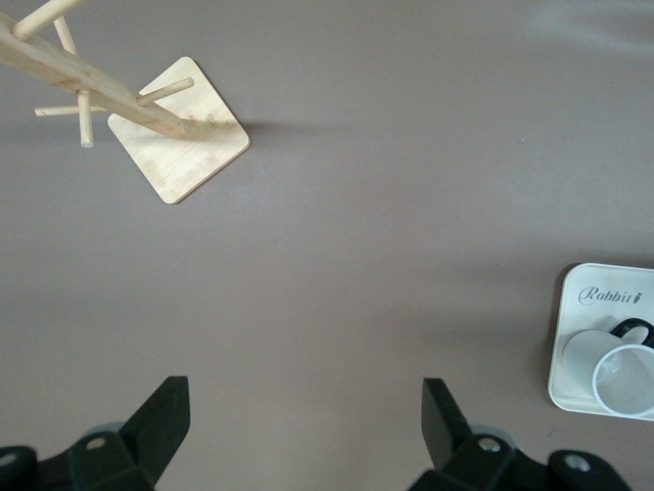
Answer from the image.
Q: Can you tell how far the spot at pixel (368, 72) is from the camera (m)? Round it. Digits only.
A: 0.57
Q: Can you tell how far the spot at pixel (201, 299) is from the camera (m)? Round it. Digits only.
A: 0.61
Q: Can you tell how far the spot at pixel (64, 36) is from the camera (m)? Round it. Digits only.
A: 0.36
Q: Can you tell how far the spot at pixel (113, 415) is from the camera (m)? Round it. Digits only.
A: 0.63
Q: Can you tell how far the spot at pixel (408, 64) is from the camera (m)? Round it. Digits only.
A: 0.57
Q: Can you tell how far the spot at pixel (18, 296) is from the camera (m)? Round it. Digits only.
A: 0.62
